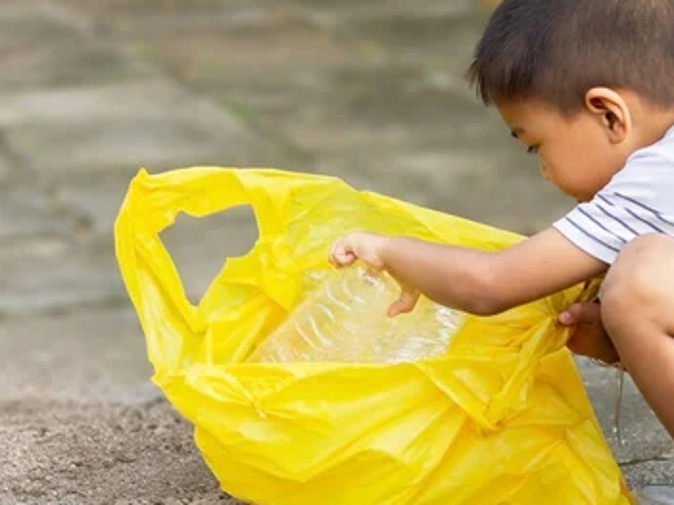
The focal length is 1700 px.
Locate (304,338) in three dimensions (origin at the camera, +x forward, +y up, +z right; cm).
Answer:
(278, -14, -5)

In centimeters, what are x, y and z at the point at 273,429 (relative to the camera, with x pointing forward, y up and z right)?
(252, -26, -9)

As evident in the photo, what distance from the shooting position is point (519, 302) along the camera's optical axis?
2429 mm

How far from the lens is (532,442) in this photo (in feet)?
8.45

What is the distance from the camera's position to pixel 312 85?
6.01 meters

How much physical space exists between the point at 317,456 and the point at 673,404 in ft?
1.70

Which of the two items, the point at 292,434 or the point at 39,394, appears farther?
the point at 39,394

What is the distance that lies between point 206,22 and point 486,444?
4.38 meters

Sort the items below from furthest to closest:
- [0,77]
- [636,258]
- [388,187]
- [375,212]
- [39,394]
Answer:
[0,77] > [388,187] > [39,394] > [375,212] > [636,258]

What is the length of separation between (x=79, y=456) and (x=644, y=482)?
3.21ft

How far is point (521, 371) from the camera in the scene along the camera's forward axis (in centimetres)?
249

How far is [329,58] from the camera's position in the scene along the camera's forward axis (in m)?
6.30

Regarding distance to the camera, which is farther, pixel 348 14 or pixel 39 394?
pixel 348 14

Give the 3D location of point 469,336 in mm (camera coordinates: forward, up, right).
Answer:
(2636, -131, 205)

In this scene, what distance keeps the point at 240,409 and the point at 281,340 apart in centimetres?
28

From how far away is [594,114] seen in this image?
2.46 metres

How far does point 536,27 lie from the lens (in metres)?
2.45

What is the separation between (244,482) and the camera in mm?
2631

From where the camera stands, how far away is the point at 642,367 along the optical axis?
7.67ft

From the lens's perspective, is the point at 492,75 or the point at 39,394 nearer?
the point at 492,75

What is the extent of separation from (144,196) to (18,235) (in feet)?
6.71

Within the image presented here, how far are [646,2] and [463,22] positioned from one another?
4263mm

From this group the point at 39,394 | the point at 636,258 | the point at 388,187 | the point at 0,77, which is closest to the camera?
the point at 636,258
